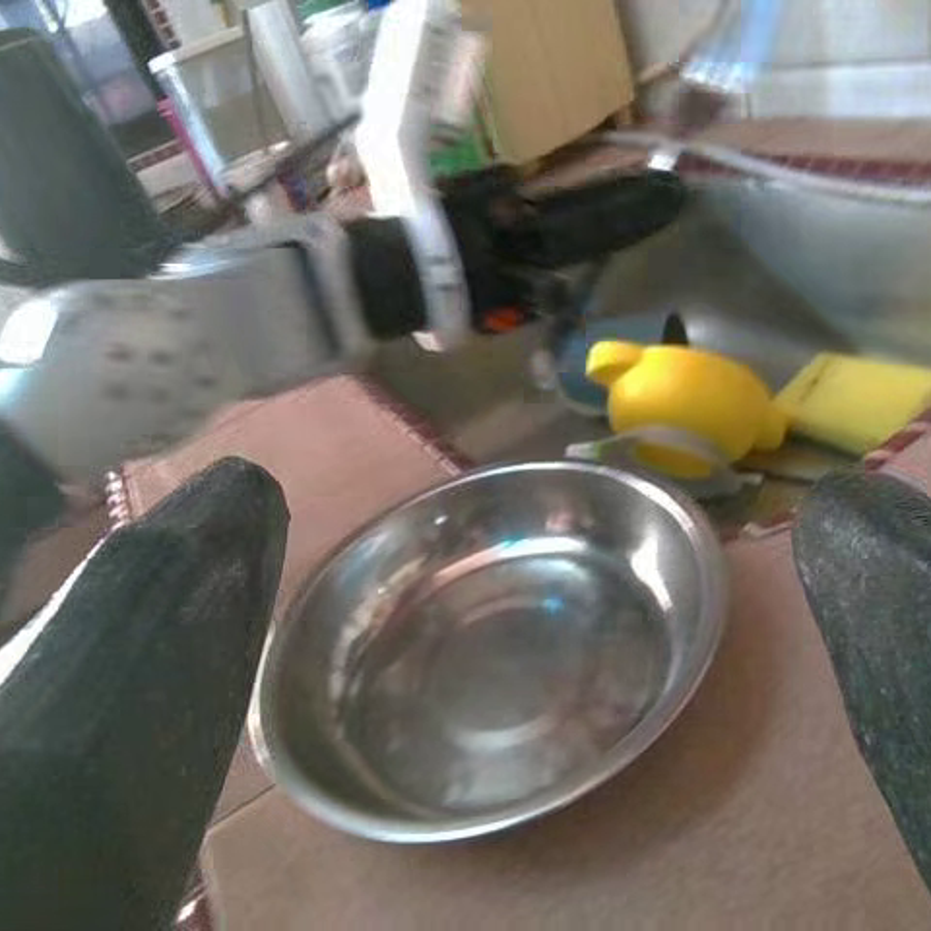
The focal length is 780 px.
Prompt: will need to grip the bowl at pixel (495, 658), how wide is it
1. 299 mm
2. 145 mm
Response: 2. 145 mm

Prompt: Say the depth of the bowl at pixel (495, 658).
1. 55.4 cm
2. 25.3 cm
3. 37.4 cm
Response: 2. 25.3 cm

